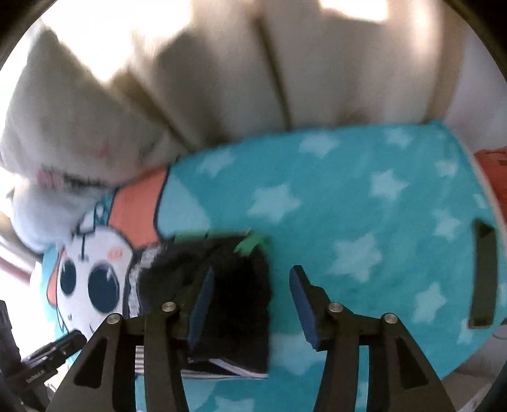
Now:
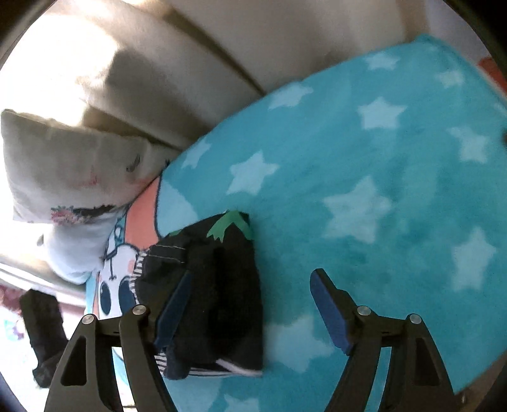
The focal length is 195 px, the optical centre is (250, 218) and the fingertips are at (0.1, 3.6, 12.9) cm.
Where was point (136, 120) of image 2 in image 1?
[169, 106]
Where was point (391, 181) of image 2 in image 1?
[384, 239]
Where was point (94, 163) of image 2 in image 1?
[111, 133]
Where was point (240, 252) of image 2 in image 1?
[258, 269]
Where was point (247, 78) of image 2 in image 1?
[284, 106]
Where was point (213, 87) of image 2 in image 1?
[254, 106]
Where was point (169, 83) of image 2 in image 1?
[217, 86]
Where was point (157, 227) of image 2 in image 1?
[157, 222]
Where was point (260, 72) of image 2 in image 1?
[299, 105]
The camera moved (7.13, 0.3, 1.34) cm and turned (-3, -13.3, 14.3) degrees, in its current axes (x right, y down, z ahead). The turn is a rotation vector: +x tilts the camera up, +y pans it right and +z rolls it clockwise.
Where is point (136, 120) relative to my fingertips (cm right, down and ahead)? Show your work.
Match in image 1: (169, 106)
Lens distortion: too large to triangulate
Estimated depth ~ 22.3 cm
Right of the camera ~ -16.6 cm
Down from the camera ~ -14.3 cm
From the fingertips = (right, down, depth) - fingertips = (-16.6, -14.3, 22.3) - (0.1, 3.6, 12.9) = (-16.7, -17.9, 9.4) cm
Would the fingertips close on that exact spot? no
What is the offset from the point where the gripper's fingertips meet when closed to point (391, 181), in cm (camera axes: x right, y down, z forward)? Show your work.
Match in image 1: (384, 239)
Lens distortion: too large to triangulate
Estimated depth ~ 12.3 cm
Right of the camera ~ 11.2 cm
Down from the camera ~ -2.9 cm
From the fingertips = (right, down, depth) - fingertips = (11.2, -2.9, 12.3) - (0.1, 3.6, 12.9) = (11.1, -6.5, -0.6) cm
Would the fingertips close on that exact spot? no
